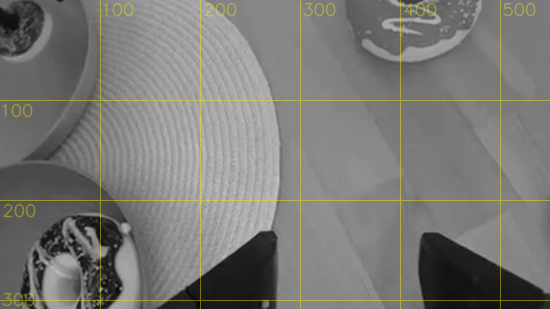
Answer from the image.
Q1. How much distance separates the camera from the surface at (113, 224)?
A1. 26.5 cm

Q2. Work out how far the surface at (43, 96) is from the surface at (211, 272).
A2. 33.3 cm

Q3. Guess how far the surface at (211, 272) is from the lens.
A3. 8.5 cm

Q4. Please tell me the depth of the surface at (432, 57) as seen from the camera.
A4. 29.5 cm

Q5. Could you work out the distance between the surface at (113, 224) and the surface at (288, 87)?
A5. 14.1 cm

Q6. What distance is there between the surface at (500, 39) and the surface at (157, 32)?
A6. 24.5 cm

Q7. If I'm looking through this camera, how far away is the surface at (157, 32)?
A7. 36.6 cm

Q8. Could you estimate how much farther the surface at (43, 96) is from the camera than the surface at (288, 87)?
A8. 5.1 cm

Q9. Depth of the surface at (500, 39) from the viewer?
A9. 28.7 cm

